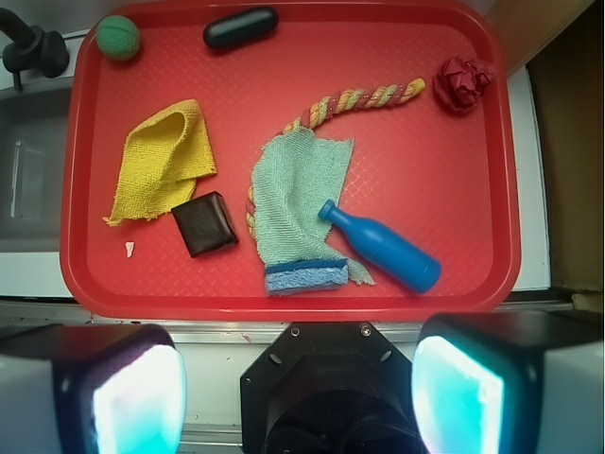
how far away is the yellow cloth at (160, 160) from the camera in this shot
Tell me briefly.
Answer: The yellow cloth at (160, 160) is at a depth of 28.8 centimeters.
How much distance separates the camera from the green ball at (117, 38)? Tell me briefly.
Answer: The distance between the lens and the green ball at (117, 38) is 29.7 centimeters.
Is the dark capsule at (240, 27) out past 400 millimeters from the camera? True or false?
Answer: False.
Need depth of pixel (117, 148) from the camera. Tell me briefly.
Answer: The camera is separated from pixel (117, 148) by 31.2 centimeters.
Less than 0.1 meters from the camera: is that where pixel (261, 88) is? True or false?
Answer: False.
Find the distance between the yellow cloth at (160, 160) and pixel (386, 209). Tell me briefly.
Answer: The yellow cloth at (160, 160) and pixel (386, 209) are 22.0 centimeters apart.
